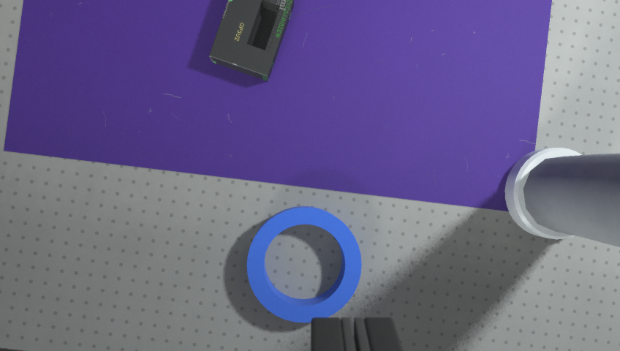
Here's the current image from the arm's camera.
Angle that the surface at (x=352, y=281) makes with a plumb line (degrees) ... 90°
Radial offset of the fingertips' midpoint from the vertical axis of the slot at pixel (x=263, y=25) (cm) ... 18 centimeters
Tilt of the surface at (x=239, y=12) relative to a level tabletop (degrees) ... 0°
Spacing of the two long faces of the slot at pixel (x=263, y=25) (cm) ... 2 centimeters
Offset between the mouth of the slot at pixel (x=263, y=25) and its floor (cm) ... 2 centimeters
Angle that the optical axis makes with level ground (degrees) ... 86°
